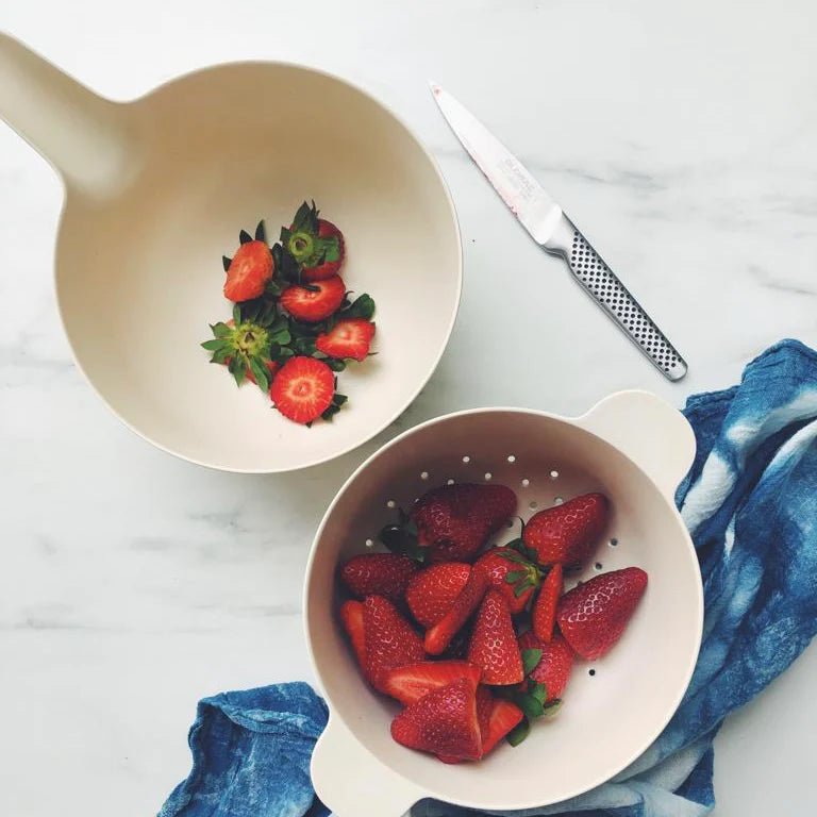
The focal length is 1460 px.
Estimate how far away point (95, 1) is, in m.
0.767
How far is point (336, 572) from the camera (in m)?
0.716
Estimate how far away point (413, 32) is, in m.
0.763
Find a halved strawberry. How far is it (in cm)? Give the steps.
Location: (427, 678)
Opposite edges: (383, 686), (479, 668)
Size in pixels = sqrt((479 - 383)**2 + (686 - 668)**2) = 98 px
Actual size ~ 4.6 cm
Depth = focal length * actual size / size in pixels = 1460 * 4.6 / 98 = 68.5 cm
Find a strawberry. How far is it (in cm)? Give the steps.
Location: (451, 521)
Opposite edges: (387, 546), (515, 497)
Size in pixels = sqrt((515 - 387)**2 + (546 - 497)**2) = 137 px
Actual size ~ 6.8 cm
Depth = focal length * actual size / size in pixels = 1460 * 6.8 / 137 = 72.5 cm
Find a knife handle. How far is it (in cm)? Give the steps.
Location: (615, 298)
Opposite edges: (555, 230), (681, 377)
Size in pixels = sqrt((681 - 555)**2 + (377 - 230)**2) = 194 px
Actual size ~ 10.0 cm
Depth = focal length * actual size / size in pixels = 1460 * 10.0 / 194 = 75.3 cm
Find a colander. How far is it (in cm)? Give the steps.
Location: (595, 692)
Opposite edges: (374, 816), (655, 398)
Size in pixels = sqrt((655 - 374)**2 + (816 - 398)**2) = 504 px
Actual size ~ 23.7 cm
Depth = focal length * actual size / size in pixels = 1460 * 23.7 / 504 = 68.7 cm
